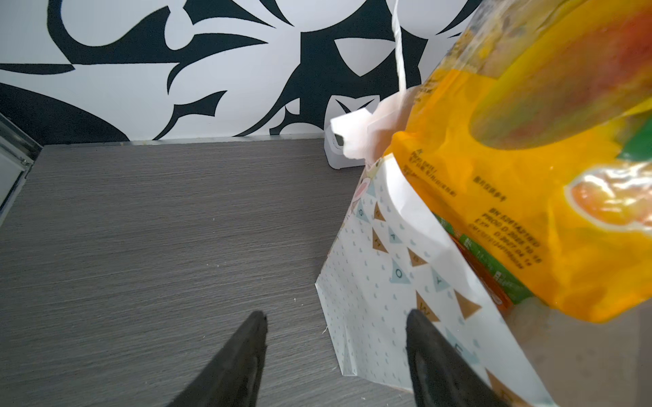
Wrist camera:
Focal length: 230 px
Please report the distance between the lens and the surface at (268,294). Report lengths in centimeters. 32.1 centimeters
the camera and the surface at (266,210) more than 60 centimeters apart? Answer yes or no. No
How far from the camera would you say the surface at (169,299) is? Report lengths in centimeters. 30.1 centimeters
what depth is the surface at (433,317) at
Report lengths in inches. 4.1 inches
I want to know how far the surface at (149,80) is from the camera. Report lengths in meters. 0.366 meters
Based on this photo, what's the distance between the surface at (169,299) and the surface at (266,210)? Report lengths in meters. 0.170 meters
